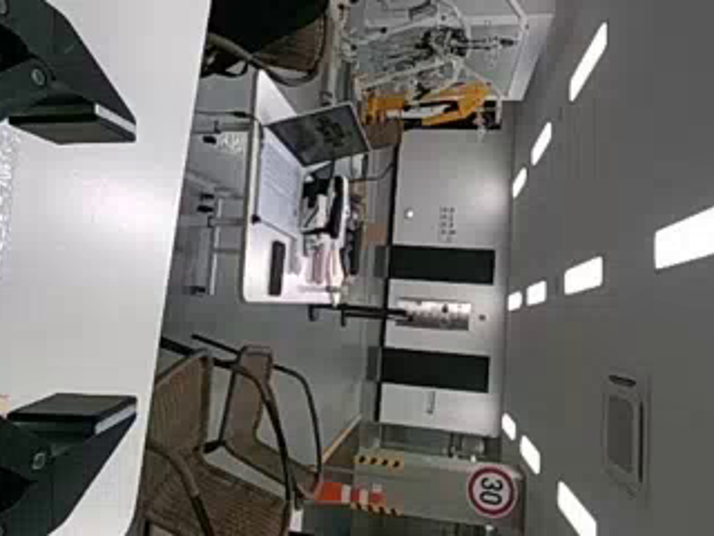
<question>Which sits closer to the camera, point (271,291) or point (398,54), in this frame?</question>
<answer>point (271,291)</answer>
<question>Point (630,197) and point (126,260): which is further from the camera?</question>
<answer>point (630,197)</answer>
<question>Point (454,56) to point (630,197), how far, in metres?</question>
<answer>~1.91m</answer>
